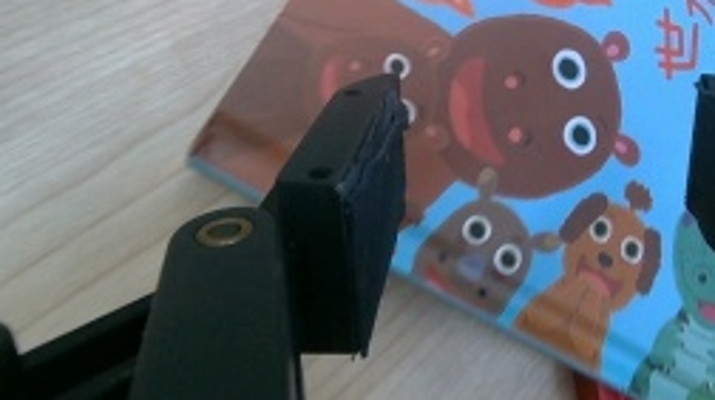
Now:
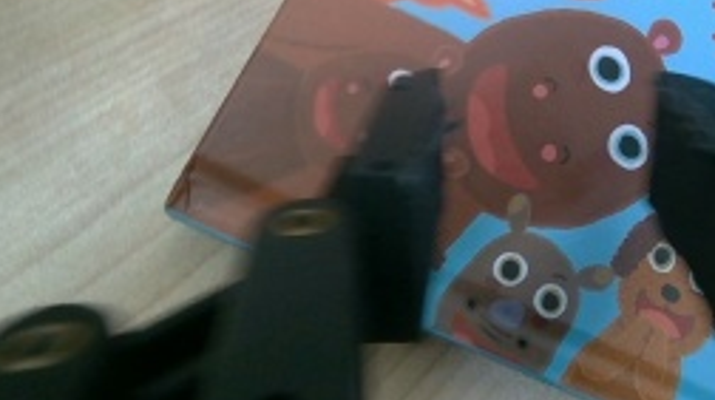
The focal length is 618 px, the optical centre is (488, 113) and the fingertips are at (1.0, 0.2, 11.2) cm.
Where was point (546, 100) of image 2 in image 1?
[515, 91]
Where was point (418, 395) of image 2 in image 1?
[387, 335]
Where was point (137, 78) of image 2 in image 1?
[154, 40]
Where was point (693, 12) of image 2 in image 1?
[640, 28]
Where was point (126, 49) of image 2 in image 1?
[146, 13]
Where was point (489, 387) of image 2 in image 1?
[447, 333]
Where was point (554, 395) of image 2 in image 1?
[505, 339]
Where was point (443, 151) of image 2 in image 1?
[425, 127]
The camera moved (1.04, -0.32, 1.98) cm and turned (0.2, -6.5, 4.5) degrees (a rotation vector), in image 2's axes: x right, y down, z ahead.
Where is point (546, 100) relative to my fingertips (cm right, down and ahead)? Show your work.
In image 1: (515, 91)
Lens distortion: small
Without the rotation = (515, 91) rotated by (-0.2, 6.5, -4.5) degrees = (584, 88)
Disparity in x = 584 - 546 = 38 px
Pixels from centre = 584 - 488 = 96 px
Depth = (focal length * move right - pixels from centre * move ahead) / disparity = (618 * 1.04 - 96 * 1.98) / 38 = (642.72 - 190.08) / 38 = 452.64 / 38 = 11.9 cm
Right of the camera = (x - centre x) * depth / focal length = (546 - 488) * 11.9 / 618 = 1.1 cm
Down from the camera = (y - centre y) * depth / focal length = (100 - 113) * 11.9 / 618 = -0.3 cm
From the fingertips = (right, down, depth) - fingertips = (1.1, -0.3, 11.9) - (1.0, 0.2, 11.2) = (0.1, -0.5, 0.7) cm
Between the fingers? maybe
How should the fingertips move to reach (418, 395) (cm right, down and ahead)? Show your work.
In image 1: (387, 335)
Lens distortion: small
Without the rotation = (387, 335) rotated by (-0.2, 6.5, -4.5) degrees = (475, 340)
Disparity in x = 475 - 418 = 57 px
Pixels from centre = 475 - 488 = -13 px
Depth = (focal length * move right - pixels from centre * move ahead) / disparity = (618 * 1.04 - (-13) * 1.98) / 57 = (642.72 - (-25.74)) / 57 = 668.46 / 57 = 11.7 cm
Right of the camera = (x - centre x) * depth / focal length = (418 - 488) * 11.7 / 618 = -1.3 cm
Down from the camera = (y - centre y) * depth / focal length = (395 - 113) * 11.7 / 618 = 5.3 cm
From the fingertips = (right, down, depth) - fingertips = (-1.3, 5.3, 11.7) - (1.0, 0.2, 11.2) = (-2.3, 5.1, 0.5) cm
Between the fingers? no
